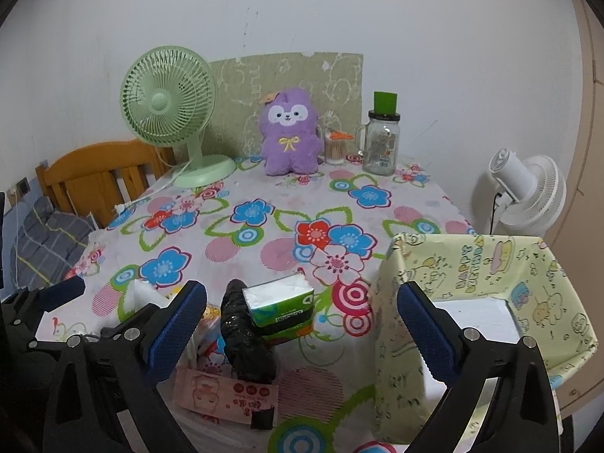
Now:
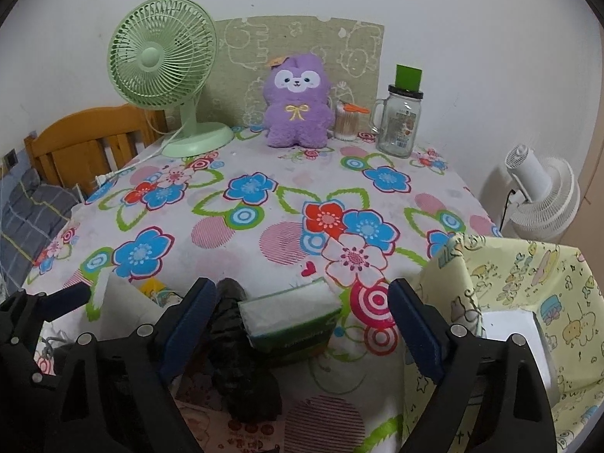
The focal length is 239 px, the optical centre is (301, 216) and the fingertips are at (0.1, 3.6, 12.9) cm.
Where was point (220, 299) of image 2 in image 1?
[229, 292]
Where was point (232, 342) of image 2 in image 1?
[238, 319]
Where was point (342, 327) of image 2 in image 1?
[325, 315]
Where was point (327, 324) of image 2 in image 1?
[305, 303]
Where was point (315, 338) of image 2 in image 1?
[299, 316]
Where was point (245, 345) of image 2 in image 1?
[248, 322]
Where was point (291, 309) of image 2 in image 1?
[280, 292]
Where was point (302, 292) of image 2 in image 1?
[286, 280]
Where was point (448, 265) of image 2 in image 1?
[390, 257]
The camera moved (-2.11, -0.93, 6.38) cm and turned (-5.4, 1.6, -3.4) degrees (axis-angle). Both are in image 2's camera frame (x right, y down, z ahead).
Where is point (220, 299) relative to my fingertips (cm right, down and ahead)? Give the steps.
In image 1: (229, 292)
Lens distortion: small
Without the rotation = (229, 292) rotated by (5.4, -1.6, 3.4) degrees = (220, 264)
Parallax in y = 264 - 299 = -35 px
Pixels from centre = 264 - 216 = 48 px
Depth = (focal length * move down - pixels from centre * move ahead) / parallax = (239 * (-0.93) - 48 * 6.38) / (-35) = (-222.27 - 306.24) / (-35) = -528.51 / (-35) = 15.1 cm
Right of the camera: about -5.6 cm
Down from the camera: about 5.7 cm
Offset = (right, down, depth) - fingertips = (-5.6, 5.7, 15.1) - (0.1, 3.6, 12.9) = (-5.7, 2.1, 2.2) cm
Between the fingers? no
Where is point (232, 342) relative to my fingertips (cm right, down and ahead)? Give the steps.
In image 1: (238, 319)
Lens distortion: too large to triangulate
Depth: about 12.6 cm
Right of the camera: about -4.2 cm
Down from the camera: about 7.7 cm
Offset = (right, down, depth) - fingertips = (-4.2, 7.7, 12.6) - (0.1, 3.6, 12.9) = (-4.3, 4.1, -0.3) cm
Between the fingers? no
